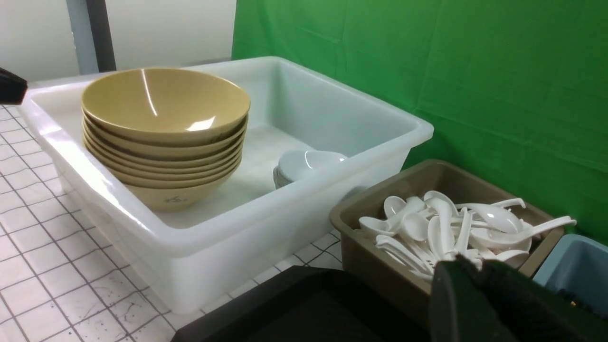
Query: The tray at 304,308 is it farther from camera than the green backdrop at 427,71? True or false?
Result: false
